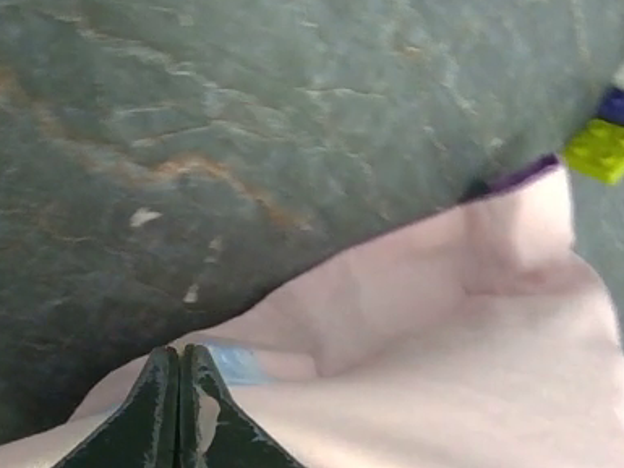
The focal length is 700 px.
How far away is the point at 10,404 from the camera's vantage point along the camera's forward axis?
0.24 m

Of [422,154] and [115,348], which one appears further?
[422,154]

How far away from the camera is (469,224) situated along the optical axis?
0.38 meters

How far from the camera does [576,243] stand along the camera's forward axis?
502 mm

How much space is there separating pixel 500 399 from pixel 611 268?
0.908 ft

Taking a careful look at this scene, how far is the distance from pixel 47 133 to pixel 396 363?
0.19m

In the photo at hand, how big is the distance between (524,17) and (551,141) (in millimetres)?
92

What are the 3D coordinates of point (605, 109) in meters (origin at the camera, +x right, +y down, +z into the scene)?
(0.161, -0.069, 0.432)

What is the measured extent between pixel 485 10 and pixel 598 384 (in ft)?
0.60

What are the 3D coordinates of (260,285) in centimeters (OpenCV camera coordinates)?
(-2.4, 2.3, 30.8)

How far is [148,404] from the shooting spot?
0.10m

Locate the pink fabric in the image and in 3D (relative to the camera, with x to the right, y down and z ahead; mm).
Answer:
[397, 371], at (36, 61, 316)

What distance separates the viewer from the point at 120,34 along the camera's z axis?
214mm

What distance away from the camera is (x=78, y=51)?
0.678 feet

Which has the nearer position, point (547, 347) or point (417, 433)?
point (417, 433)

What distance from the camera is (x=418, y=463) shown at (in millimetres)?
282

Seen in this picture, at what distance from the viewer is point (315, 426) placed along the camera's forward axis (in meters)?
0.27
